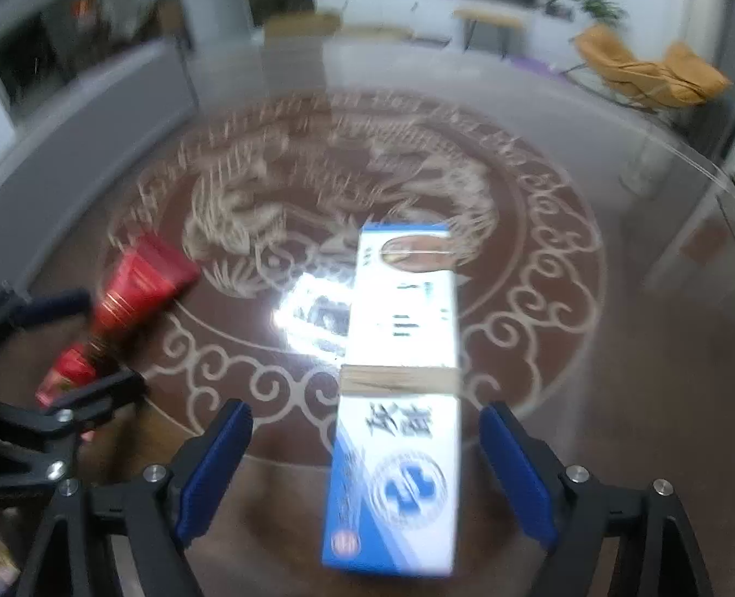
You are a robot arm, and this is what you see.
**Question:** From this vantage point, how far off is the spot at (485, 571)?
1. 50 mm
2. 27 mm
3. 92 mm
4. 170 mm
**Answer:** 3. 92 mm

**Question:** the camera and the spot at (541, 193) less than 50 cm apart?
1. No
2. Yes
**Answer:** 2. Yes

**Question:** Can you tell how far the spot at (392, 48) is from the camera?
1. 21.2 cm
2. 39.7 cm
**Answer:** 2. 39.7 cm

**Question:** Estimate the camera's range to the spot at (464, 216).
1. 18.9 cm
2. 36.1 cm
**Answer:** 1. 18.9 cm

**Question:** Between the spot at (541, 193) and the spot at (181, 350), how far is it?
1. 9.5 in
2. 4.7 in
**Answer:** 1. 9.5 in

